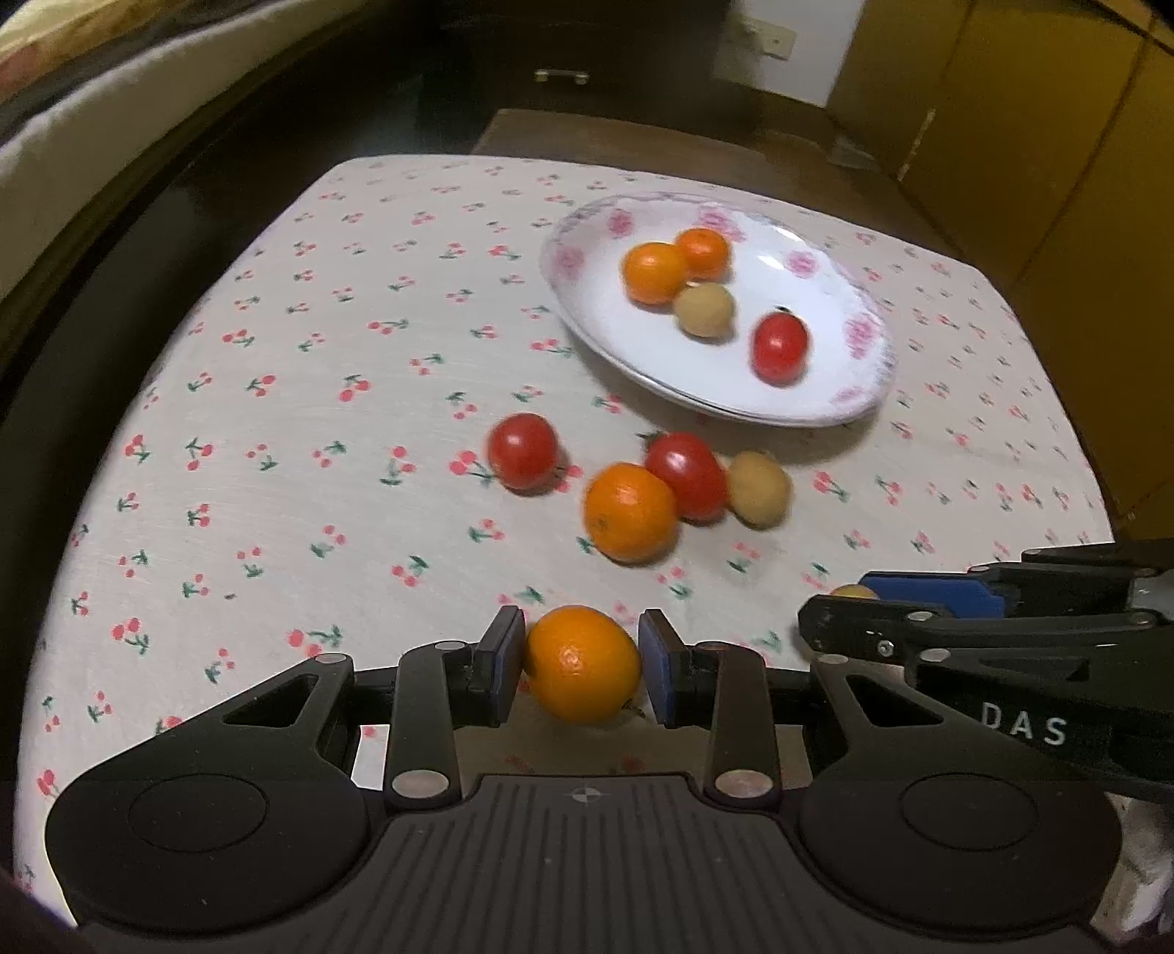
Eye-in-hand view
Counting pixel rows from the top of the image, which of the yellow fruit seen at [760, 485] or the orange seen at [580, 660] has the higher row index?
the orange
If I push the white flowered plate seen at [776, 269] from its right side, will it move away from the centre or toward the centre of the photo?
toward the centre
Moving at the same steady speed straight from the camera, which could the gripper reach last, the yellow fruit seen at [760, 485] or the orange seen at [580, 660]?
the yellow fruit
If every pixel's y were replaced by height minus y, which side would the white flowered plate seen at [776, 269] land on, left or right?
right
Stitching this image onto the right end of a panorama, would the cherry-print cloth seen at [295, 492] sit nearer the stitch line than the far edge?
yes
